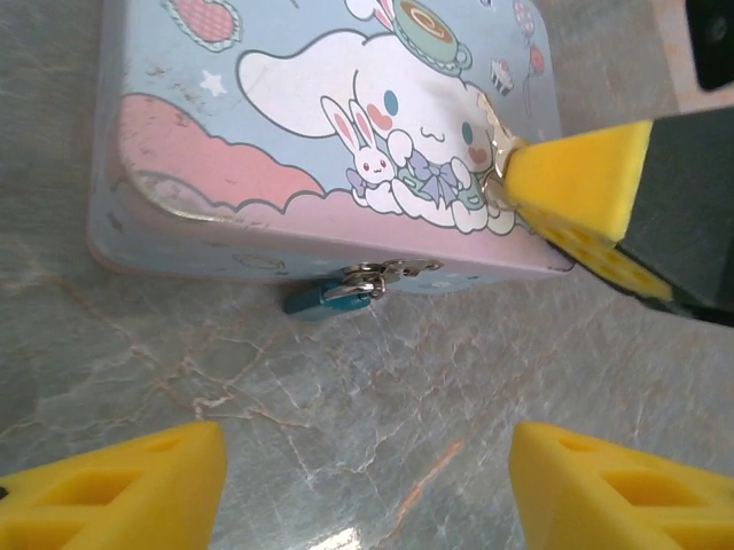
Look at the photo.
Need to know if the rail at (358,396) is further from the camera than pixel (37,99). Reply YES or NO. Not in view.
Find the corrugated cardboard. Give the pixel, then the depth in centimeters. Not in the image.
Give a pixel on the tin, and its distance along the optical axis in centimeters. (229,149), 9.9 cm
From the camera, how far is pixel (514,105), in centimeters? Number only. 17.8
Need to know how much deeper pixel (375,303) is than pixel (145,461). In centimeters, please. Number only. 14.0
